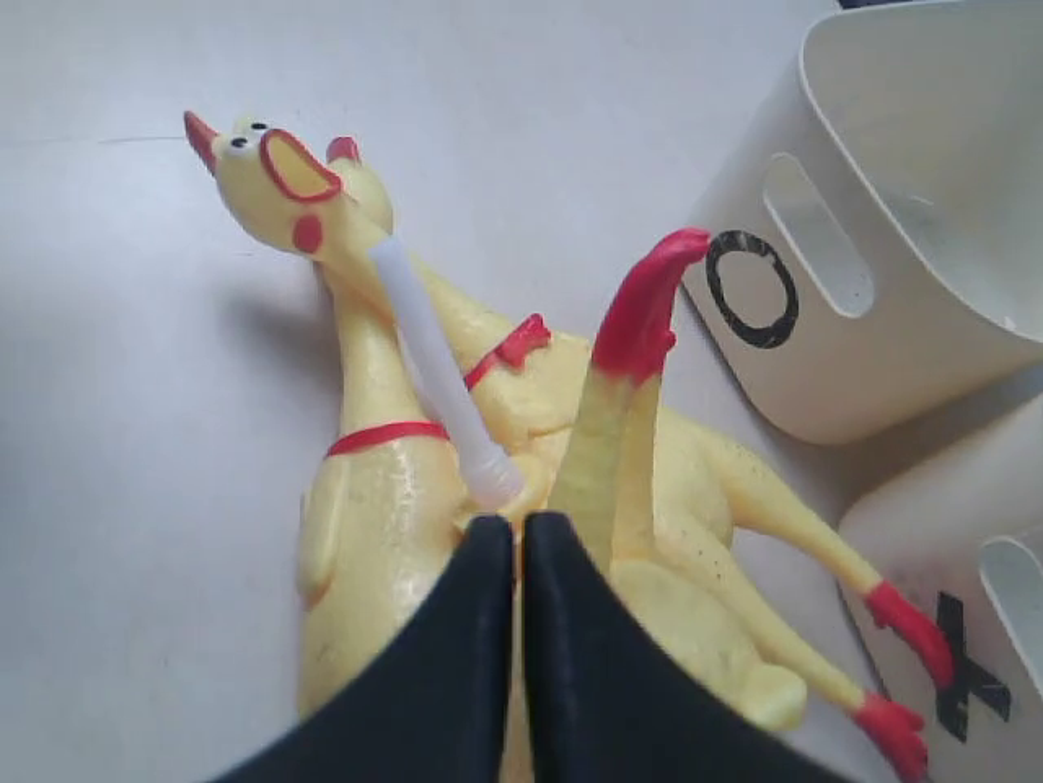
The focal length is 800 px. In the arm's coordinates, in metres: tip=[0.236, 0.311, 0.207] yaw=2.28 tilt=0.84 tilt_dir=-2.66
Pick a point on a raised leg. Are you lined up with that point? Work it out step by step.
Raised leg: pixel (628, 353)
Going straight down, the gripper lands at: (362, 684)
Error right in the image ≈ 0.038 m
Error up in the image ≈ 0.061 m
Image right, in the arm's axes = (cos(yaw), sin(yaw)) = (cos(2.28), sin(2.28)) = (-0.651, 0.759)
Image up, in the arm's axes = (-sin(yaw), cos(yaw)) = (-0.759, -0.651)
Move = error right × image right + error up × image up = 0.038 × (-0.651, 0.759) + 0.061 × (-0.759, -0.651) = (-0.071, -0.011) m
New position = tip + move = (0.236, 0.311) + (-0.071, -0.011) = (0.165, 0.300) m
Distance to move = √((-0.071)² + (-0.011)²) = 0.072 m
Lined up (within 0.02 m)? 0.072 ≥ 0.02, so no
